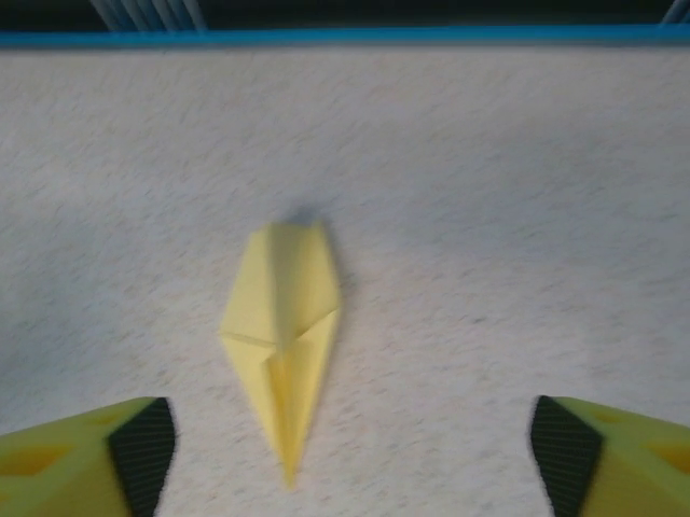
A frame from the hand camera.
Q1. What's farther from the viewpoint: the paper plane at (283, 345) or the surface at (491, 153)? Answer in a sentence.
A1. Of the paper plane at (283, 345) and the surface at (491, 153), the one sitting further away is the surface at (491, 153).

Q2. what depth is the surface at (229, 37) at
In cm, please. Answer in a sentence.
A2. Measured from the camera, the surface at (229, 37) is 47.6 cm away.

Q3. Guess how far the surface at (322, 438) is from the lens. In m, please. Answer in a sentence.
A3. The camera is separated from the surface at (322, 438) by 0.309 m.

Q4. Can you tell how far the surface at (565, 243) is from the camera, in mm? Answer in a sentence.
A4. The camera sees the surface at (565, 243) at a depth of 346 mm.

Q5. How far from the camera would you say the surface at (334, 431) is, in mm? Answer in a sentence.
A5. Relative to the camera, the surface at (334, 431) sits at a depth of 310 mm.

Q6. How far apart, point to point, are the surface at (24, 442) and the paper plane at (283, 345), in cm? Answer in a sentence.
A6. As the crow flies, the surface at (24, 442) to the paper plane at (283, 345) is 23.9 cm.

